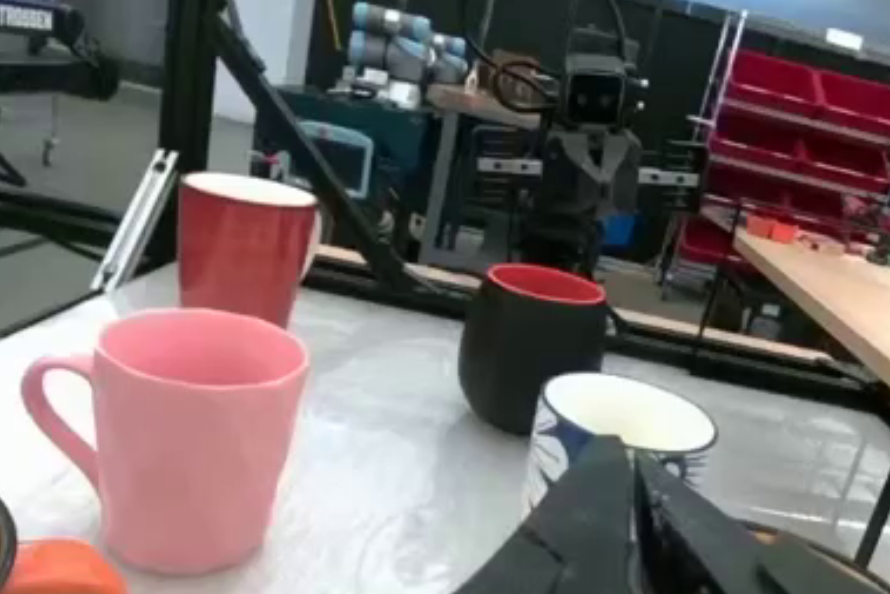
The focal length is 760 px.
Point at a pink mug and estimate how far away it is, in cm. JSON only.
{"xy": [224, 388], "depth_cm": 30.2}
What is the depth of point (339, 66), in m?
2.82
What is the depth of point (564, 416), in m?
0.33
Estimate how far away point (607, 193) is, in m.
0.56
